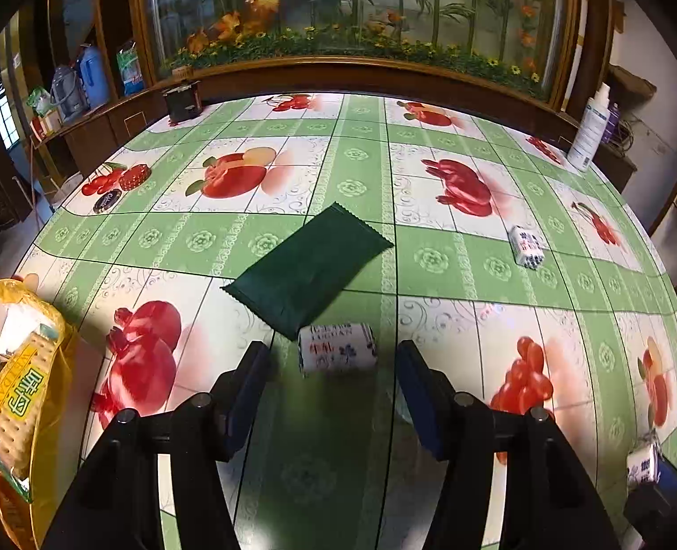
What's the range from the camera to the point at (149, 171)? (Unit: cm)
23.0 centimetres.

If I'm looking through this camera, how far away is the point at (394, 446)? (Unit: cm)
9.9 centimetres.

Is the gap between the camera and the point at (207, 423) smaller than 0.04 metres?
No.

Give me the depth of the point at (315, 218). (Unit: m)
0.179 metres.

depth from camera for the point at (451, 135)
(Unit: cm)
29.0 centimetres.

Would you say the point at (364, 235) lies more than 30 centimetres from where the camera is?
No.

